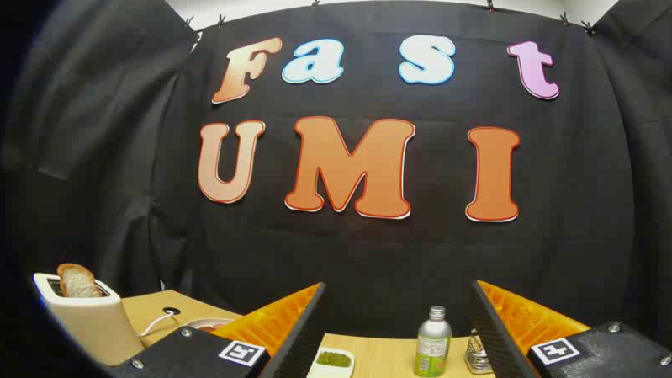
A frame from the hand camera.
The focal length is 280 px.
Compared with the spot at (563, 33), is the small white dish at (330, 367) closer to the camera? Yes
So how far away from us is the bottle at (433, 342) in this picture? 35.2 cm
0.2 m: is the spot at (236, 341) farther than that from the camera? No
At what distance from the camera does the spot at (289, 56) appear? 95.3 cm
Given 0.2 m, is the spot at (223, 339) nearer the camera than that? Yes
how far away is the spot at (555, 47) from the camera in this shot 69.3 cm
